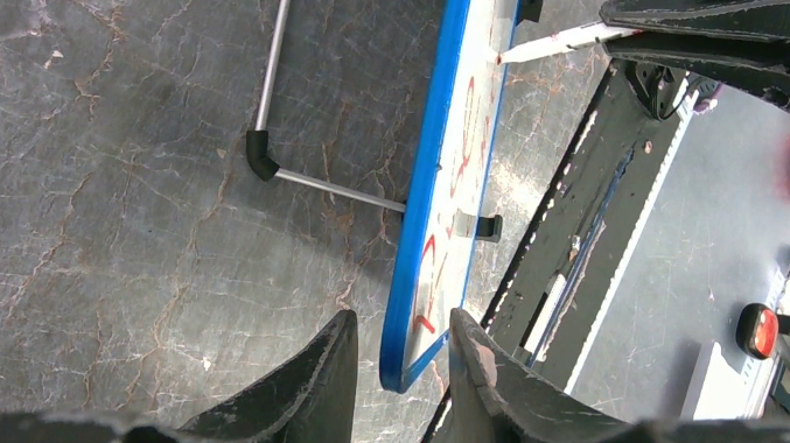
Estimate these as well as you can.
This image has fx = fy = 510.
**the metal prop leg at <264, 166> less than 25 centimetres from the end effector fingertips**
Yep

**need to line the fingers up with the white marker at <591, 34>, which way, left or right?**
Right

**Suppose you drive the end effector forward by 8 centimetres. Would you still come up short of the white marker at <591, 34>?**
Yep

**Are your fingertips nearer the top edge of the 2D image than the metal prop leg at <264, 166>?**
Nope

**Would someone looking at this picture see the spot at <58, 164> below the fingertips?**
Nope

